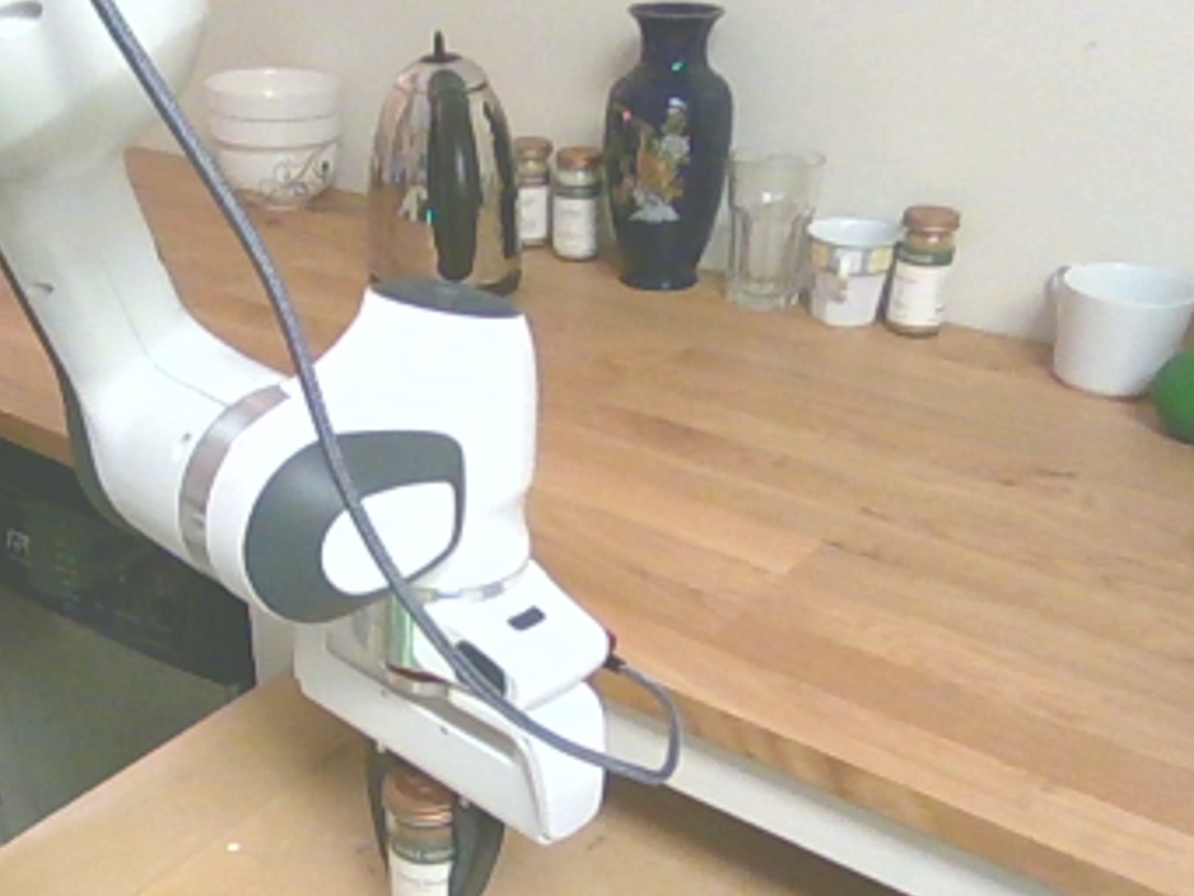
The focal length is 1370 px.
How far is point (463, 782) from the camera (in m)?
0.696
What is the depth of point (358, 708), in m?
0.743
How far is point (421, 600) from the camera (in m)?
0.640
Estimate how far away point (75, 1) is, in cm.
39.7
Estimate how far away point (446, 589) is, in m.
0.636
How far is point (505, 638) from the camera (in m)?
0.634
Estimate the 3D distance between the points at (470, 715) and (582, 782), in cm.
6.5
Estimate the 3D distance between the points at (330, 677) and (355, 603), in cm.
18.6
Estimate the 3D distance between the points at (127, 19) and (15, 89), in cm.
4.0
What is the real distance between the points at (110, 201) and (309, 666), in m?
0.295
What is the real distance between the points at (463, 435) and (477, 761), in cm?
17.4
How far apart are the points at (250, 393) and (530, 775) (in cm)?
22.4
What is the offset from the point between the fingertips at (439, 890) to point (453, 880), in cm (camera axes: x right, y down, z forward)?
0.7, -1.3, -3.4
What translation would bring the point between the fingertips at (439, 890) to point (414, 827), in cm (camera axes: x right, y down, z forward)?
-1.4, -3.7, -0.5
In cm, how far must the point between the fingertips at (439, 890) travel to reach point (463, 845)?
6.5
